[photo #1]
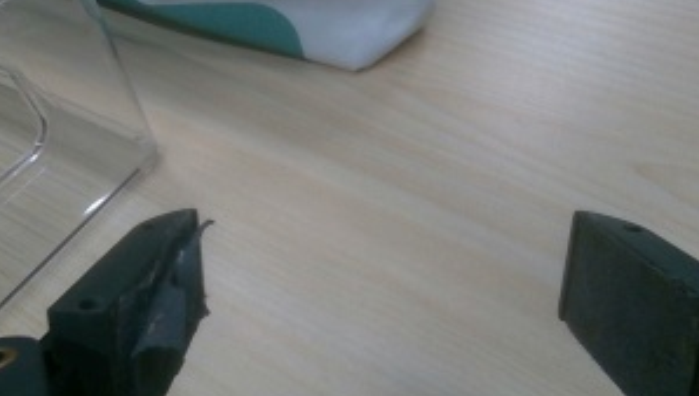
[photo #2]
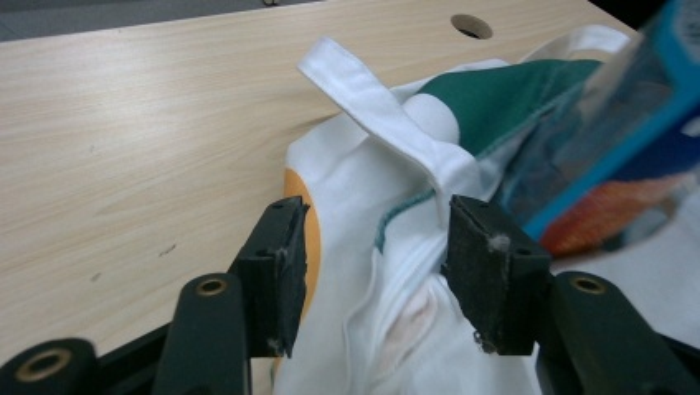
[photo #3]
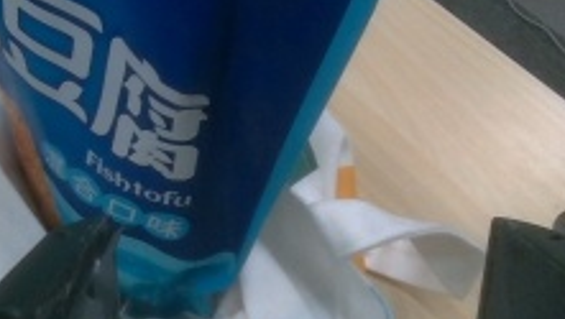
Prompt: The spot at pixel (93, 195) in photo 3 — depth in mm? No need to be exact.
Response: 181mm

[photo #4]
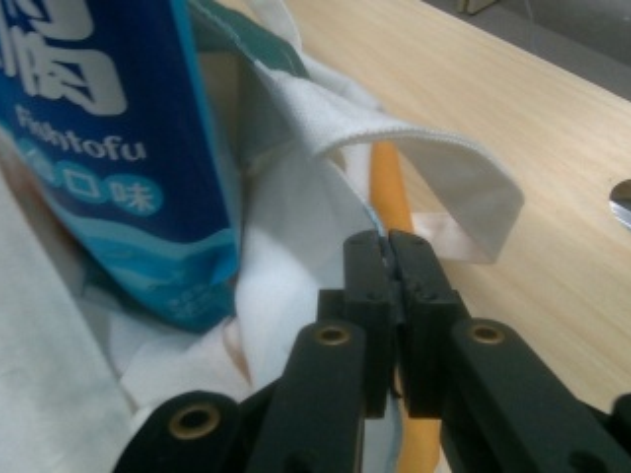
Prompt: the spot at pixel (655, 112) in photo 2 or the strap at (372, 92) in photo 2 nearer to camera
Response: the spot at pixel (655, 112) in photo 2

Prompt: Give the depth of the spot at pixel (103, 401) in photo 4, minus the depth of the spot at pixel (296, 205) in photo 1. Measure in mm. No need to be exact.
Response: -42mm

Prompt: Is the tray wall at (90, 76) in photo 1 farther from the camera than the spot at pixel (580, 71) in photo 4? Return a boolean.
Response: false

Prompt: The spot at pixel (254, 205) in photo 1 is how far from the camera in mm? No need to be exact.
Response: 176mm

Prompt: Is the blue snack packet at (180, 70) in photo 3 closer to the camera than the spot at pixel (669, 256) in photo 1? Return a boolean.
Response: false

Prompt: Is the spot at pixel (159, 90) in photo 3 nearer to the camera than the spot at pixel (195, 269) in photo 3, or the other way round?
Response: the spot at pixel (159, 90) in photo 3

